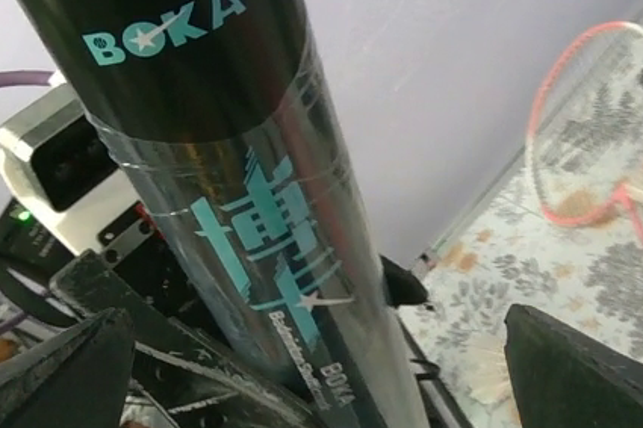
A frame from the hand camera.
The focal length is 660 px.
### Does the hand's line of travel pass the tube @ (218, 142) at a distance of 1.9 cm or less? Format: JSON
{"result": false}

